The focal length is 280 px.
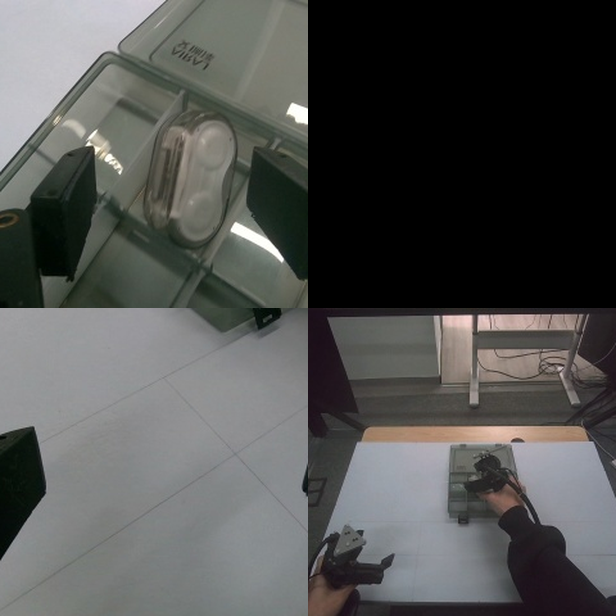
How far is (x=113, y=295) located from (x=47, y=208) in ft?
0.311

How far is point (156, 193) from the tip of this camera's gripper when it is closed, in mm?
16

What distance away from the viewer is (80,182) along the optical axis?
79 millimetres

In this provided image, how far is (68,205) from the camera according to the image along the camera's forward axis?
6.9cm

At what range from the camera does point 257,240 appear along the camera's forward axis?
14.6 centimetres

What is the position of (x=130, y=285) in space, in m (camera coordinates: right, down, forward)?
(-0.012, 0.067, 0.142)

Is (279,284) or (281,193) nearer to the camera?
(281,193)

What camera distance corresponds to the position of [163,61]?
0.183 m

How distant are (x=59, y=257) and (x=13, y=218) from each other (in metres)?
0.015

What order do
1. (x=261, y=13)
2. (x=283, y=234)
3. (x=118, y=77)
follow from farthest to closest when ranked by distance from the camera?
(x=261, y=13) → (x=118, y=77) → (x=283, y=234)

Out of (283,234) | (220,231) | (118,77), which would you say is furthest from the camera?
(118,77)

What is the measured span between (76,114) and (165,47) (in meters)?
0.075

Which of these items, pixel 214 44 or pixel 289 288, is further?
pixel 214 44

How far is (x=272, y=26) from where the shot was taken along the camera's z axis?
196 millimetres

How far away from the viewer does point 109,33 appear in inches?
8.14

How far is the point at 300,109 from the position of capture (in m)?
0.171

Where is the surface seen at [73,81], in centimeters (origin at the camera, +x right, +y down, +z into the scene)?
(-5.6, -5.1, 19.3)

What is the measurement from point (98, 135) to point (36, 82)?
0.065 metres

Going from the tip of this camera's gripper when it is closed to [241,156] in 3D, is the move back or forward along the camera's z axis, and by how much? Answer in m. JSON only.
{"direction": "forward", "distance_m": 0.050}

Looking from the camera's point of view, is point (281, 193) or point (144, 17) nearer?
point (281, 193)

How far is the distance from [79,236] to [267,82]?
0.154 metres

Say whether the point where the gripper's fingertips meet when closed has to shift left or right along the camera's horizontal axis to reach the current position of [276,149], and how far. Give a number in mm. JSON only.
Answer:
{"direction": "right", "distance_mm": 49}

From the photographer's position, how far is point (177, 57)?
185mm

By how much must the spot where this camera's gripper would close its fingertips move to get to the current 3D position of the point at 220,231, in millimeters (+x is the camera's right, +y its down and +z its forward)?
(29, 34, 35)

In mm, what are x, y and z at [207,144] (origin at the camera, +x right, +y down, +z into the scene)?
(24, -4, 128)

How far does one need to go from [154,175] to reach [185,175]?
1.4 cm

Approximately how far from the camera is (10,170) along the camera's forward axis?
5.07 inches
